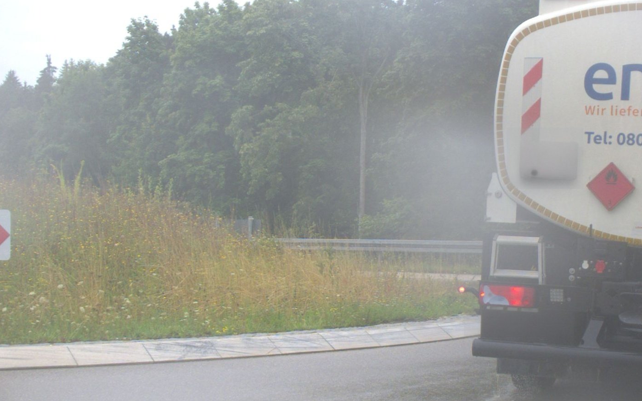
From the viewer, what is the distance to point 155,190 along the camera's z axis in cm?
1568

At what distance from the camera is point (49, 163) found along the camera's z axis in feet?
51.0

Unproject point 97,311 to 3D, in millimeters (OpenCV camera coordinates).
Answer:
(-2212, 1096, 15520)

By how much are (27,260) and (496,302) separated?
630 cm

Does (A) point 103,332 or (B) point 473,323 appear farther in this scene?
(A) point 103,332

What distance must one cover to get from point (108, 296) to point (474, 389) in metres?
5.56

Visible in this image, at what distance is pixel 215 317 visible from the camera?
15.7m

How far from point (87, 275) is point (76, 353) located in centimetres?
78

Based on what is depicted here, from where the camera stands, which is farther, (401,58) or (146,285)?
(146,285)

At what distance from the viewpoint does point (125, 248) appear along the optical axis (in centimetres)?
1565

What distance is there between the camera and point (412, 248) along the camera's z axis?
1115 cm

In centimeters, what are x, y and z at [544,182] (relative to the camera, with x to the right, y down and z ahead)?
(157, -13, 1113)

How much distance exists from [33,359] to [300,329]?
2.85 meters

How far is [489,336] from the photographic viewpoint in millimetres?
10980

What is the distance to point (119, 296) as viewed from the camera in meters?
15.5

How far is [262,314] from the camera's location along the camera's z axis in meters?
17.7

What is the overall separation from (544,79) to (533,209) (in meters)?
0.91

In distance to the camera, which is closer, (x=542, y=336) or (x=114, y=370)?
(x=542, y=336)

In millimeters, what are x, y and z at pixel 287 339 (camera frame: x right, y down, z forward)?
(-325, 1348, 15329)

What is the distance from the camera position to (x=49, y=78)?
15.5 m

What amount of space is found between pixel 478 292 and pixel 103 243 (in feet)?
18.6
